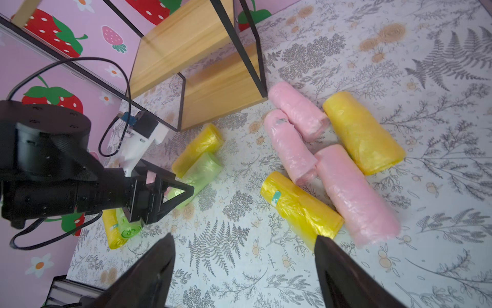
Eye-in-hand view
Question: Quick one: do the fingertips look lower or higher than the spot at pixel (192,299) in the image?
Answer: Higher.

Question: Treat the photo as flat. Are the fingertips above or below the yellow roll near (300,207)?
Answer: Below.

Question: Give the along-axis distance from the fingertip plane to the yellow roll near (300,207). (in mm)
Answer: Approximately 143mm.

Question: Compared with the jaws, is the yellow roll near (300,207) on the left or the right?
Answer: Right.

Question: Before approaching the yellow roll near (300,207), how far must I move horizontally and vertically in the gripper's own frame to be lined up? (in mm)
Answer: 90mm to the right, 107mm down.

